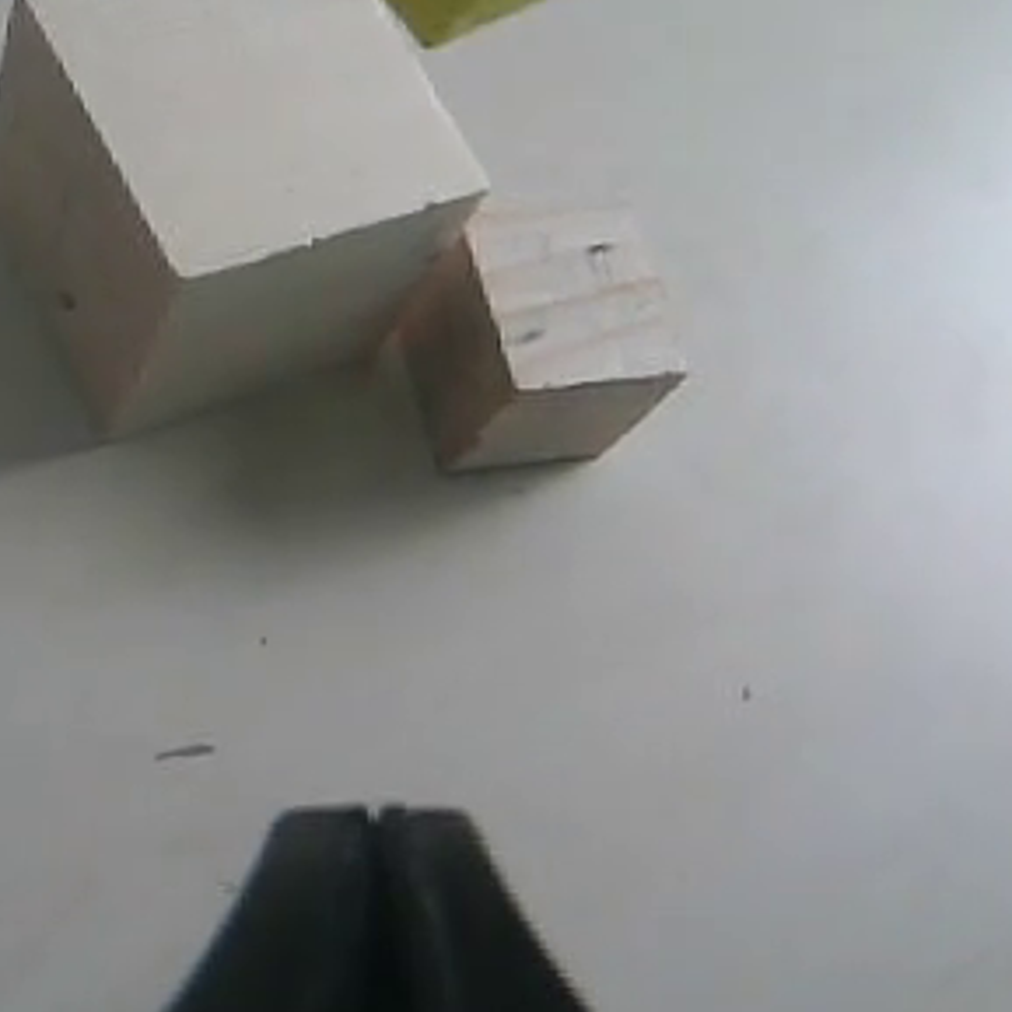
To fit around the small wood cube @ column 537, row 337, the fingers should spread 6.8cm.
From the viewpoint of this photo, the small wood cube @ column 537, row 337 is 41.0cm away.
